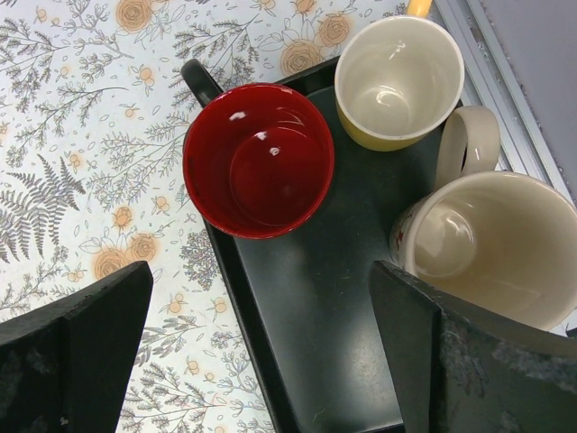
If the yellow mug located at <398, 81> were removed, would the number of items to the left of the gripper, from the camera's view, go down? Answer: No.
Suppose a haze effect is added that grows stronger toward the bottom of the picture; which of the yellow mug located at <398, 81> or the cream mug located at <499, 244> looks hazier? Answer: The cream mug.
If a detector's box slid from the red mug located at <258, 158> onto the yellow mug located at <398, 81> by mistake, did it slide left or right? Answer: Right.
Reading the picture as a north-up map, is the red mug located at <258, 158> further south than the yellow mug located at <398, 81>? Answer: Yes.
